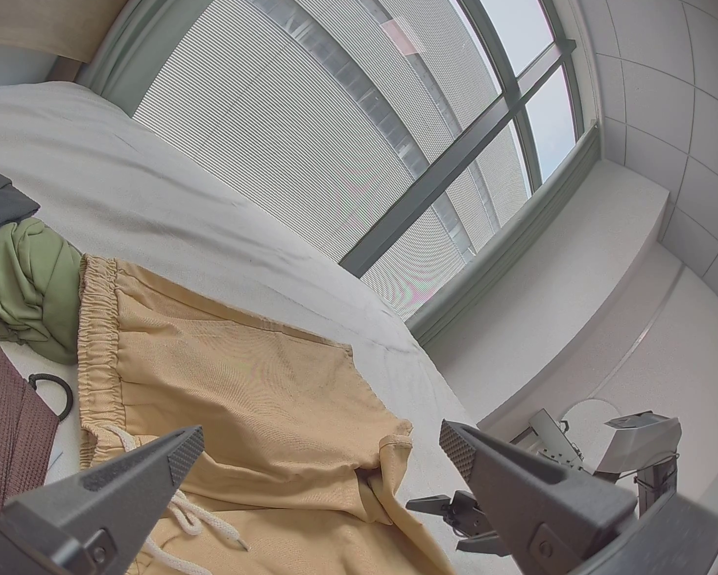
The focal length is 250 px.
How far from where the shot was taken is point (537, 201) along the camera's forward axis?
70.08 inches

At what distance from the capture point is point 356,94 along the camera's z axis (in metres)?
1.048

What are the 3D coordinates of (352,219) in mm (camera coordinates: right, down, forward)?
(-33, -394, 1463)

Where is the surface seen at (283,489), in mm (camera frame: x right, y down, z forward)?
(-55, 162, 161)

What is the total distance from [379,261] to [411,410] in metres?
1.113

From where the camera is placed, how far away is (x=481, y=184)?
5.349 feet

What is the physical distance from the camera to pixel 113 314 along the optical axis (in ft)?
0.427

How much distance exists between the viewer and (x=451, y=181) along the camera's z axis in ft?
4.722

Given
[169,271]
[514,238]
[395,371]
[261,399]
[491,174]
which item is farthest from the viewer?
[514,238]

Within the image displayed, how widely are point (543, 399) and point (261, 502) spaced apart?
2711mm

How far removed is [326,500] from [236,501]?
8.2 centimetres

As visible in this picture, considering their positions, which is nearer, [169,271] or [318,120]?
[169,271]

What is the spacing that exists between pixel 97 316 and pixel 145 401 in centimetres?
7.1

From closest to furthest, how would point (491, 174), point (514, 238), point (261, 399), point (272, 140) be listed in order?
point (261, 399), point (272, 140), point (491, 174), point (514, 238)

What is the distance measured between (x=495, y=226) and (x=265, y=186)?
173.3 centimetres

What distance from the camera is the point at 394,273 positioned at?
1.708m

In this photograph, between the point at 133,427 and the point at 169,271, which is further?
the point at 169,271

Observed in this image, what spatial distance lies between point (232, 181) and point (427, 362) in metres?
1.263

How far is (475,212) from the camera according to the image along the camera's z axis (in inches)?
68.49

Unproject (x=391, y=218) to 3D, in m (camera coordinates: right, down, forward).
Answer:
(0.197, -0.413, 1.514)

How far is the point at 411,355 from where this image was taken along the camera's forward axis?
1.049m

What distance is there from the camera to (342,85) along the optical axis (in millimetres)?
997

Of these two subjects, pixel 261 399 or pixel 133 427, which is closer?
pixel 133 427
